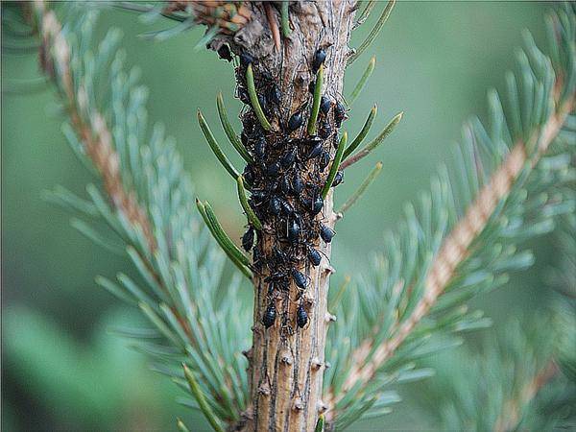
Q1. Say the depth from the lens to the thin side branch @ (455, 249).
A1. 22.5cm

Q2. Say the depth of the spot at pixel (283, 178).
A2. 16.9cm

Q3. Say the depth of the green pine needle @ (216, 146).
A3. 17.2cm

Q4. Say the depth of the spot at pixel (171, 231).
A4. 22.7cm

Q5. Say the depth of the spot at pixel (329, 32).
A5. 16.9cm

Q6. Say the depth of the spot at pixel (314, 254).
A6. 17.2cm

